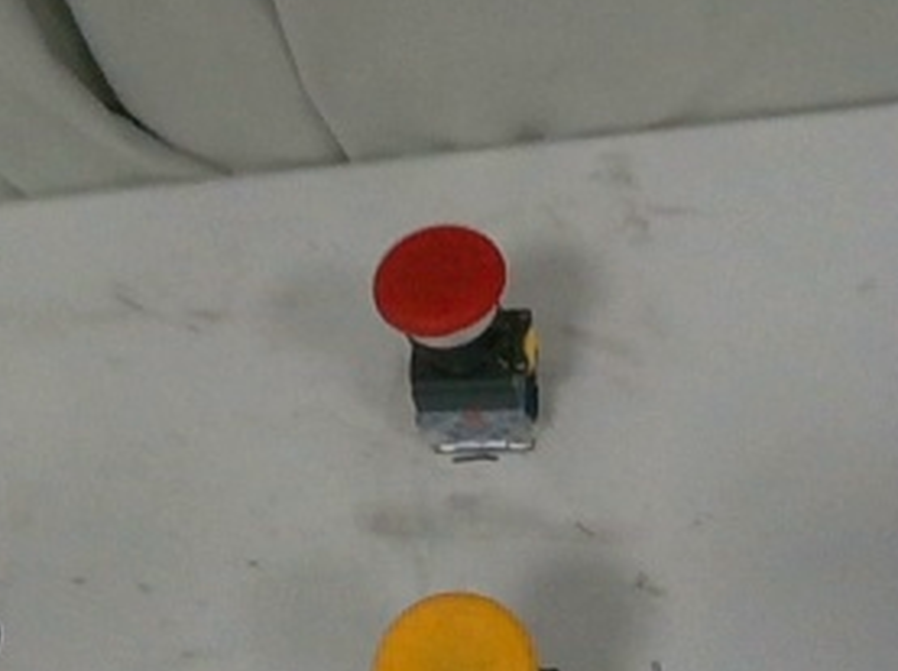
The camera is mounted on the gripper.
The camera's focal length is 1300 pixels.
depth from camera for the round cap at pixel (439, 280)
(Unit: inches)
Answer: about 14.3 in
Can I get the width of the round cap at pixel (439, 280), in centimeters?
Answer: about 3.7 cm
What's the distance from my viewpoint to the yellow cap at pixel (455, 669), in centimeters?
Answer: about 28.9 cm
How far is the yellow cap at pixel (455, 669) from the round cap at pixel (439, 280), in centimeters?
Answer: about 11.0 cm
